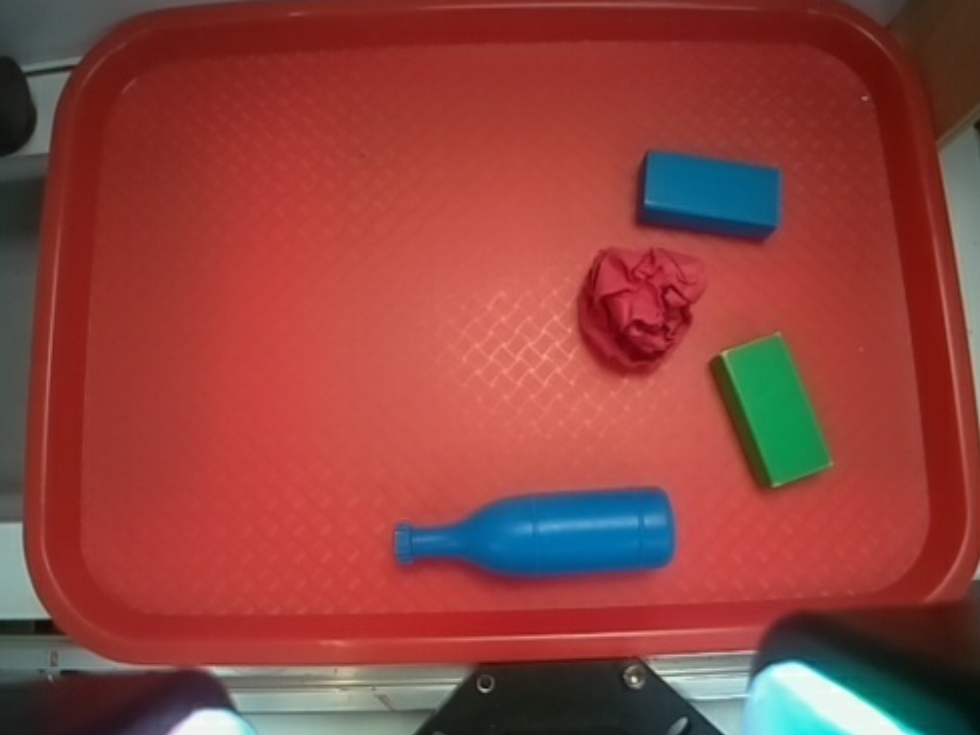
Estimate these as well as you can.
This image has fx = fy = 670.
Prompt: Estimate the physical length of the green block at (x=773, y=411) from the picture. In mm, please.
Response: 61 mm

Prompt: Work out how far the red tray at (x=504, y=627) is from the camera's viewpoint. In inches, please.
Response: 10.7 in

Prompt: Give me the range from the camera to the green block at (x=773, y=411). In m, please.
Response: 0.279 m

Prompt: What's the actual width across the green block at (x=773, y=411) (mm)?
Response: 34 mm

